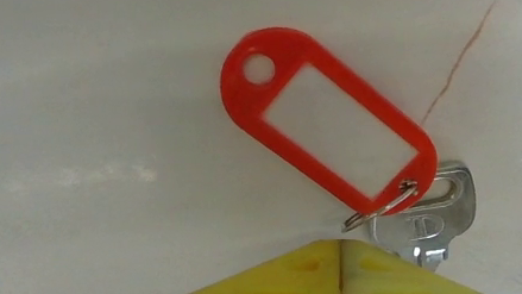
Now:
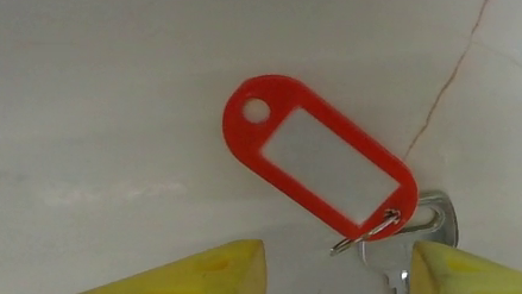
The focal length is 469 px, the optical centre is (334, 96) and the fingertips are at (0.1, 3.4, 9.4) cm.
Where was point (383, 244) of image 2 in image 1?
[396, 219]
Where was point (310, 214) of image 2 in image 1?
[320, 187]
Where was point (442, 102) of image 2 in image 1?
[465, 61]
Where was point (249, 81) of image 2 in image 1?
[250, 34]
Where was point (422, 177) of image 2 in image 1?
[441, 145]
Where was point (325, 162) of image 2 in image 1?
[336, 128]
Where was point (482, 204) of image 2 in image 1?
[502, 173]
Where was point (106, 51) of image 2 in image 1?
[81, 0]
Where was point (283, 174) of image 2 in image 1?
[289, 142]
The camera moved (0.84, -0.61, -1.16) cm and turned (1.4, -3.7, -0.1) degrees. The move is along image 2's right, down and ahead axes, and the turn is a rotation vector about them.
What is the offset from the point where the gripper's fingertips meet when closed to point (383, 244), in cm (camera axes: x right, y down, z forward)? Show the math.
In image 1: (396, 219)
Lens distortion: small
Without the rotation = (396, 219) rotated by (-1.4, 3.7, 0.1) degrees = (427, 233)
Shift in x = 427 − 383 = 44 px
Pixels from centre = 427 − 334 = 93 px
Depth = (focal length × move right − pixels from centre × move ahead) ÷ shift = (469 × 0.84 − 93 × (-1.16)) ÷ 44 = (393.96 − (-107.88)) ÷ 44 = 501.84 ÷ 44 = 11.4 cm
Right of the camera = (x − centre x) × depth ÷ focal length = (383 − 334) × 11.4 ÷ 469 = 1.2 cm
Down from the camera = (y − centre y) × depth ÷ focal length = (244 − 96) × 11.4 ÷ 469 = 3.6 cm
Offset = (right, down, depth) − fingertips = (1.2, 3.6, 11.4) − (0.1, 3.4, 9.4) = (1.1, 0.2, 2.0) cm
Between the fingers? no
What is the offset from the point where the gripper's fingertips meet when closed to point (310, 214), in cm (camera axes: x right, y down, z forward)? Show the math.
In image 1: (320, 187)
Lens distortion: small
Without the rotation = (320, 187) rotated by (-1.4, 3.7, 0.1) degrees = (350, 199)
Shift in x = 350 − 310 = 40 px
Pixels from centre = 350 − 334 = 16 px
Depth = (focal length × move right − pixels from centre × move ahead) ÷ shift = (469 × 0.84 − 16 × (-1.16)) ÷ 40 = (393.96 − (-18.56)) ÷ 40 = 412.52 ÷ 40 = 10.3 cm
Right of the camera = (x − centre x) × depth ÷ focal length = (310 − 334) × 10.3 ÷ 469 = -0.5 cm
Down from the camera = (y − centre y) × depth ÷ focal length = (214 − 96) × 10.3 ÷ 469 = 2.6 cm
Offset = (right, down, depth) − fingertips = (-0.5, 2.6, 10.3) − (0.1, 3.4, 9.4) = (-0.6, -0.8, 0.9) cm
Between the fingers? maybe
